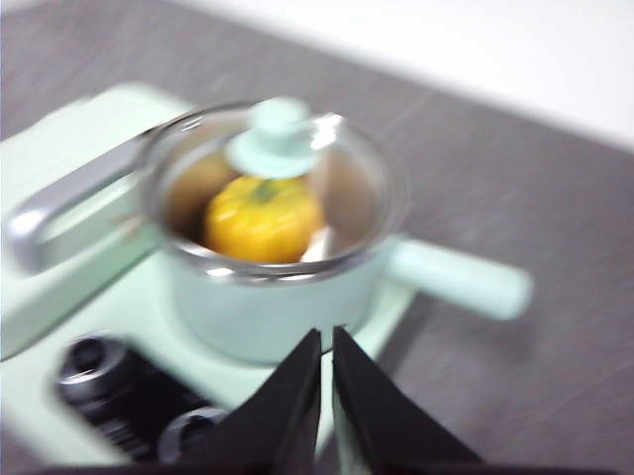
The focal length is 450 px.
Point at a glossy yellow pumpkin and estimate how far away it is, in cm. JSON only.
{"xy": [261, 220], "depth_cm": 30.2}
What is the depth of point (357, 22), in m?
0.704
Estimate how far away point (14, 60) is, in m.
0.645
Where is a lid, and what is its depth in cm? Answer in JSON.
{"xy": [221, 167], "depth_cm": 32.6}
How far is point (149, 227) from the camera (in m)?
0.244
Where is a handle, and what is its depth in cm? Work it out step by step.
Pixel: (493, 289)
Edge pixels: (453, 302), (466, 254)
Apparent span = √((466 − 453)² + (302 − 254)²) = 50 px
Actual span ≈ 3.0 cm
Distance = focal length × actual span ÷ apparent span = 450 × 3.0 ÷ 50 = 27.0 cm
